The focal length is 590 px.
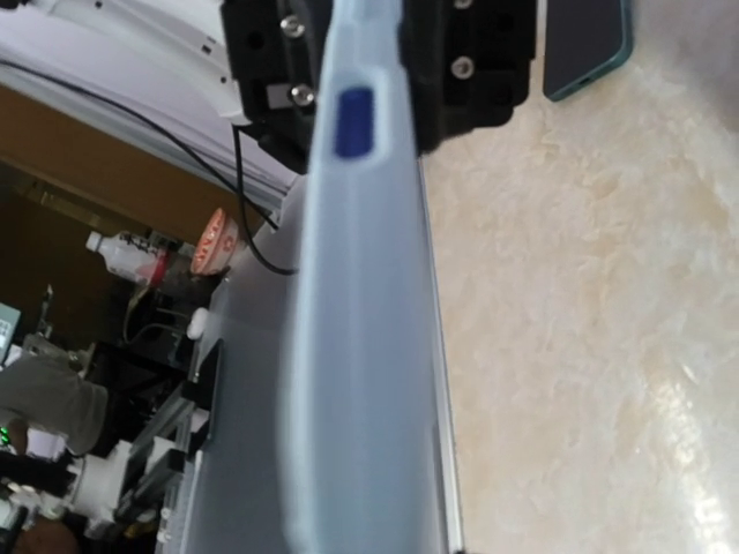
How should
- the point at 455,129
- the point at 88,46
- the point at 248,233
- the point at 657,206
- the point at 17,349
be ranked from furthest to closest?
the point at 17,349 → the point at 88,46 → the point at 248,233 → the point at 657,206 → the point at 455,129

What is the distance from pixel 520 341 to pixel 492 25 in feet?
0.620

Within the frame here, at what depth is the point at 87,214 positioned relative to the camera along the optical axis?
4.375 m

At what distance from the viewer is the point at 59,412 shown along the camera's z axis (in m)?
2.665

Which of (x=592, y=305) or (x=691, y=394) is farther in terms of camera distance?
(x=592, y=305)

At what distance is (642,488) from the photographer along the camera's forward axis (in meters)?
0.218

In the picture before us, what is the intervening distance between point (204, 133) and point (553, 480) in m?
0.663

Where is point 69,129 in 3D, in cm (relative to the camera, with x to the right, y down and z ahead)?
(-82.8, -41.6, 153.2)

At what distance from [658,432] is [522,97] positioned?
14.5 cm

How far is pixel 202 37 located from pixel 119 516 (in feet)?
2.681

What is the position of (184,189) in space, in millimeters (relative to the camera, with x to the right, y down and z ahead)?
(-525, -256, 1673)

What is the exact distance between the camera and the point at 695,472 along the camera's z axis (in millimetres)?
201

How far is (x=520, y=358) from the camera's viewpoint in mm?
312

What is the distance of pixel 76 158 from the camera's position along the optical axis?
5.097ft

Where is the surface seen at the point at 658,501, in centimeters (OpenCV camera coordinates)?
(11.6, 8.8, 20.9)

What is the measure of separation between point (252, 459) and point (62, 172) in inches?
51.89

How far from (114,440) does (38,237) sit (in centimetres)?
194.8

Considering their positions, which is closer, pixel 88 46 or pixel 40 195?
pixel 88 46

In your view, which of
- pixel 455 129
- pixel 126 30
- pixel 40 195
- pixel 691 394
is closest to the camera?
pixel 455 129

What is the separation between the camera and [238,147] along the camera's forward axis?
55.2cm

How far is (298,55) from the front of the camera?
16.3cm

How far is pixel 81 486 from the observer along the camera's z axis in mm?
922

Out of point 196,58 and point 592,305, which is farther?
point 196,58
